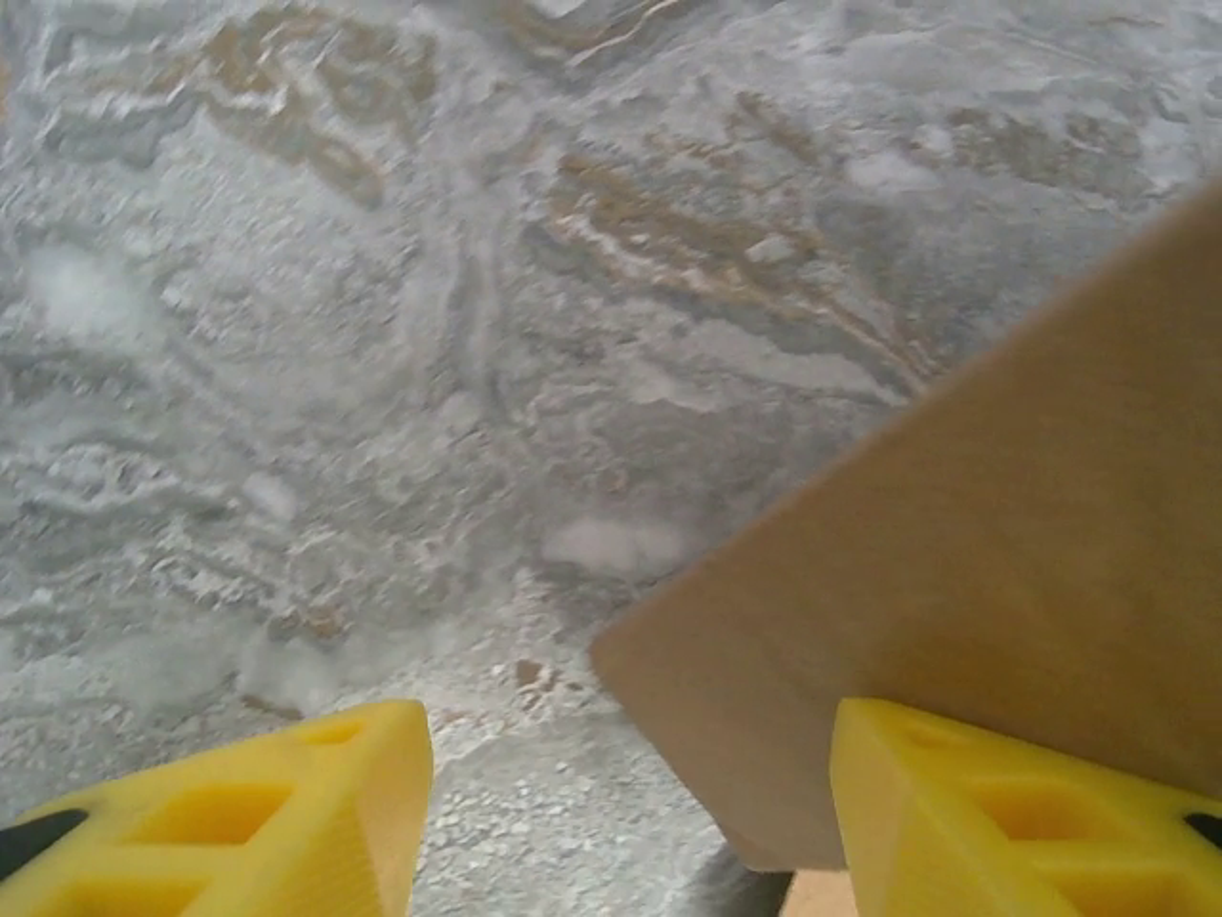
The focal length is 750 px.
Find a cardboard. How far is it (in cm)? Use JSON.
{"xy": [1003, 568], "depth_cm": 7.2}
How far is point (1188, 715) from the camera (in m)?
0.066
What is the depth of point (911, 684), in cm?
8.6
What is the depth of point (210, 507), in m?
0.134
